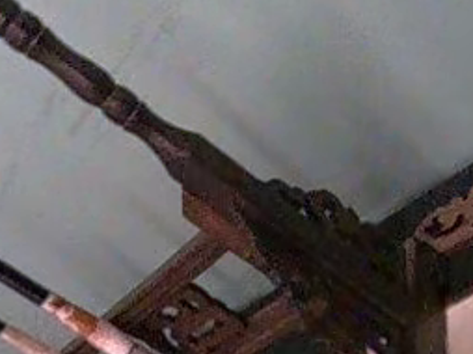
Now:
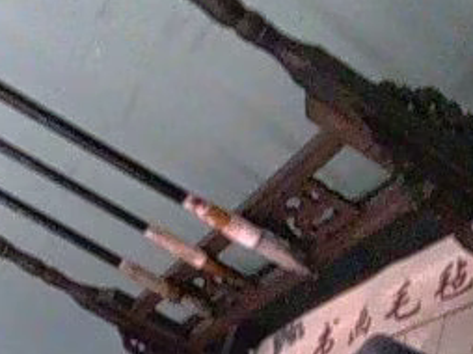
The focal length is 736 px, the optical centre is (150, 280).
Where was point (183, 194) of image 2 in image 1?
[43, 294]
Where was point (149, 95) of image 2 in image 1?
[27, 177]
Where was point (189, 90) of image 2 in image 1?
[70, 174]
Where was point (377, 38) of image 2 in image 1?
[271, 133]
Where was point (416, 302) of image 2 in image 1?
out of view
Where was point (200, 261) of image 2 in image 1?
out of view
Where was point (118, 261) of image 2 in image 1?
out of view
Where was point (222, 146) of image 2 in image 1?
[106, 237]
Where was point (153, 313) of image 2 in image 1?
out of view
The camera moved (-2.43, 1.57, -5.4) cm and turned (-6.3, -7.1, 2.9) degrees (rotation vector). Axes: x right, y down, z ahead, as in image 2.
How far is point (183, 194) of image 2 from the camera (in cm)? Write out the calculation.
Match in image 1: (43, 294)
Lens distortion: small
Without the rotation = (43, 294) rotated by (6.3, 7.1, -2.9) degrees = (134, 216)
Parallax in x = 134 − 183 = -49 px
Pixels from centre = 134 − 150 = -16 px
Depth = (focal length × move right − pixels from centre × move ahead) / parallax = (736 × (-2.43) − (-16) × (-5.4)) / (-49) = (-1788.48 − 86.4) / (-49) = -1874.88 / (-49) = 38.3 cm
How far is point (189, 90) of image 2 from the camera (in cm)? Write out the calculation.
Match in image 1: (70, 174)
Lens distortion: small
Without the rotation = (70, 174) rotated by (6.3, 7.1, -2.9) degrees = (153, 93)
Parallax in x = 153 − 189 = -36 px
Pixels from centre = 153 − 150 = 3 px
Depth = (focal length × move right − pixels from centre × move ahead) / parallax = (736 × (-2.43) − 3 × (-5.4)) / (-36) = (-1788.48 − (-16.2)) / (-36) = -1772.28 / (-36) = 49.2 cm
